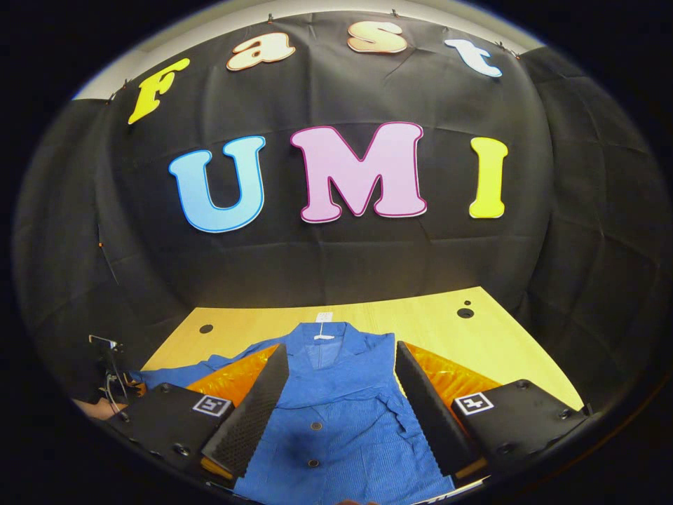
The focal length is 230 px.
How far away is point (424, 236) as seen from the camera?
64.8 centimetres

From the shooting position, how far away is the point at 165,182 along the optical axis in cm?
55.6

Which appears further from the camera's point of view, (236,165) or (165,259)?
(165,259)

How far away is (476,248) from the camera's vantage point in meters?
0.665

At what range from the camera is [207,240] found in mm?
656

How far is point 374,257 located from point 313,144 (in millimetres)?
414

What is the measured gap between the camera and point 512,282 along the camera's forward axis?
2.379ft

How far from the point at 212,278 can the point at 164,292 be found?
244 millimetres

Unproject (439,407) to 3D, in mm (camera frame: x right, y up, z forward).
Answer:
(43, -73, 64)

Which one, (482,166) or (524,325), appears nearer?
(482,166)

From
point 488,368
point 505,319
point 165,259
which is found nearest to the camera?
point 488,368

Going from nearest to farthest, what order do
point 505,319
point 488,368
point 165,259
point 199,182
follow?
point 488,368 < point 505,319 < point 199,182 < point 165,259

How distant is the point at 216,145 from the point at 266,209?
289 mm

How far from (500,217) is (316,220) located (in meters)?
0.622

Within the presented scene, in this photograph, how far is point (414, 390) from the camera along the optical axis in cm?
9.6

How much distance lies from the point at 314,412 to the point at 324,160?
65.8 centimetres

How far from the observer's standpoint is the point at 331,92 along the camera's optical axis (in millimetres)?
474

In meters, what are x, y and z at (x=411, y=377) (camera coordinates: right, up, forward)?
(0.043, -0.081, 0.105)

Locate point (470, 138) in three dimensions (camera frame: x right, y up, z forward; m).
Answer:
(0.403, 0.398, 0.510)

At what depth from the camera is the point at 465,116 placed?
0.479 m

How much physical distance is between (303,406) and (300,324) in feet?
1.089

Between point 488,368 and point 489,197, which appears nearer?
point 488,368

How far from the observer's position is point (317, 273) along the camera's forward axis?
0.709 meters
